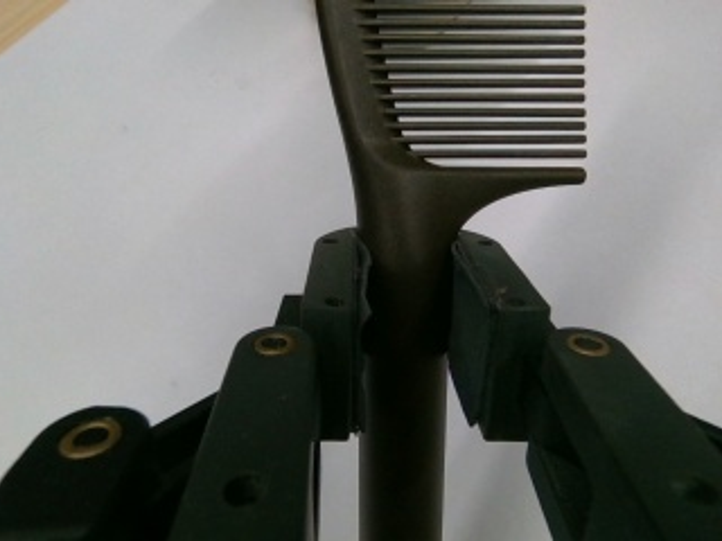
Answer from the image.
1. Depth-wise, the point at (7, 190) or the dark brown comb at (423, 170): which comes first?
A. the point at (7, 190) B. the dark brown comb at (423, 170)
B
2. The point at (350, 406) — depth?
A. 14.8 centimetres B. 8.0 centimetres
B
3. How much is the distance from the point at (350, 406) to the dark brown comb at (423, 170)?
A. 8.6 centimetres B. 16.6 centimetres C. 4.4 centimetres
C
4. i need the depth for the point at (127, 375)
A. 19.6 centimetres B. 39.9 centimetres C. 9.7 centimetres
A
5. Along the camera's depth axis, how much farther is the point at (229, 122) than the point at (425, 125)?
A. 15.4 centimetres B. 31.4 centimetres
A
6. the depth at the point at (127, 149)?
A. 24.5 centimetres B. 38.6 centimetres C. 60.8 centimetres
A
7. Measure the point at (425, 125) to the point at (127, 149), straight line.
A. 12.0 centimetres B. 34.4 centimetres C. 20.3 centimetres
C
8. What's the depth to the point at (172, 140)?
A. 16.5 centimetres B. 24.5 centimetres
B
